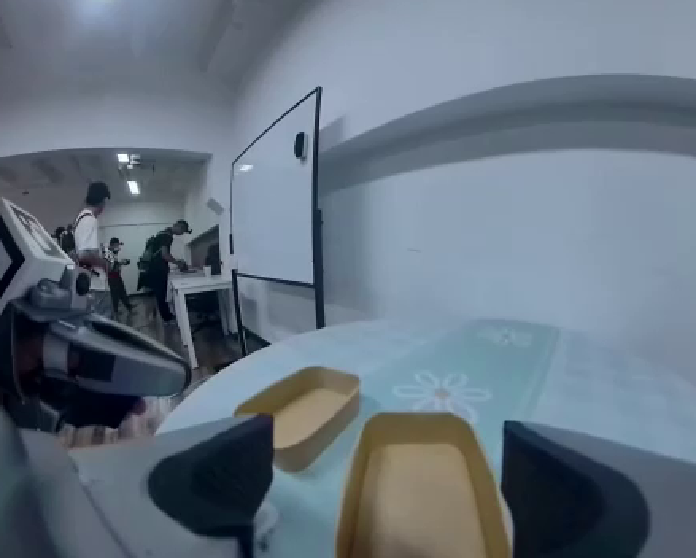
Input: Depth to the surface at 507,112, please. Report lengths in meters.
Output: About 0.643 meters.
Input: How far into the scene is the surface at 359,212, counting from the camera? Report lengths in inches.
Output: About 48.4 inches.
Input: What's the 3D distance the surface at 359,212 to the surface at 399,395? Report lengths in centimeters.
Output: About 102.4 centimeters.
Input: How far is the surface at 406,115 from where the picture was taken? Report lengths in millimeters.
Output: About 802 millimeters.
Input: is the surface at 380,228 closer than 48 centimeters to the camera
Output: No.
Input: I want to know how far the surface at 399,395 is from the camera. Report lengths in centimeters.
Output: About 35.8 centimeters.
